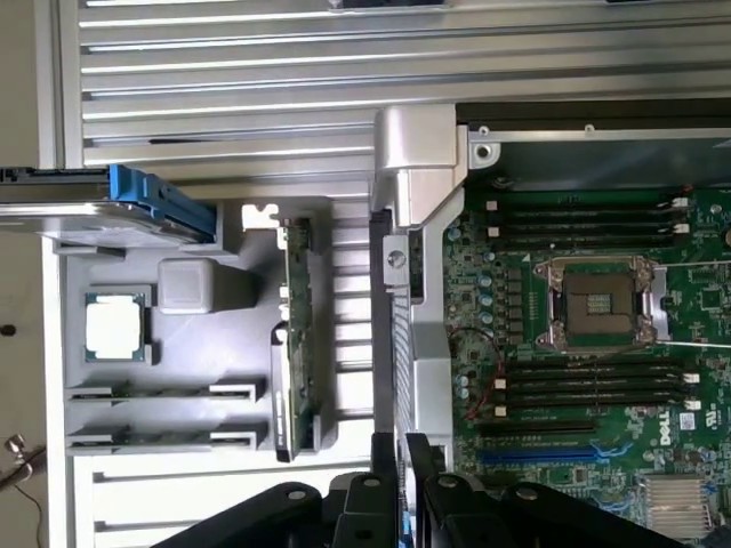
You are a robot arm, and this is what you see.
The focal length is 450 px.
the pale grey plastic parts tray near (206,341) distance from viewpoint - 36.5 cm
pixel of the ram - (171,392)
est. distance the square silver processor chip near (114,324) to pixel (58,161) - 15.2 cm
